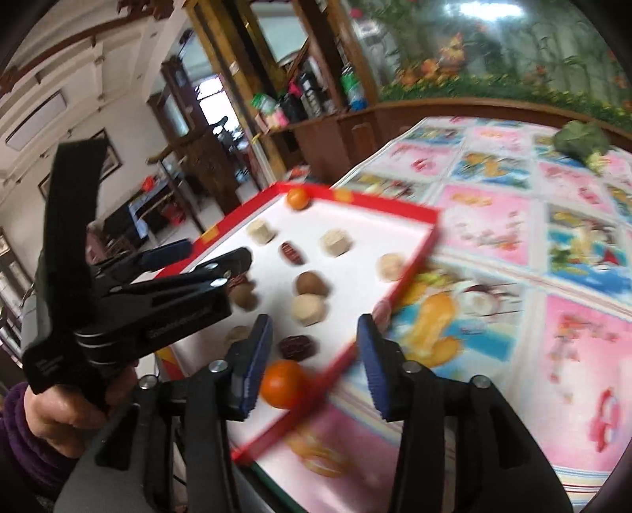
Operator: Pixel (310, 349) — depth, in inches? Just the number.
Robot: 6.6
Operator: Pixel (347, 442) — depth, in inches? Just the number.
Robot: 4.4
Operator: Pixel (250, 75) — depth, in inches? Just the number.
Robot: 60.8
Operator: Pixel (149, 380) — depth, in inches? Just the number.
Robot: 2.6
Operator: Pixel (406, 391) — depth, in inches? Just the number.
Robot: 2.7
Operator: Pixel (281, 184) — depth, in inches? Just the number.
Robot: 14.0
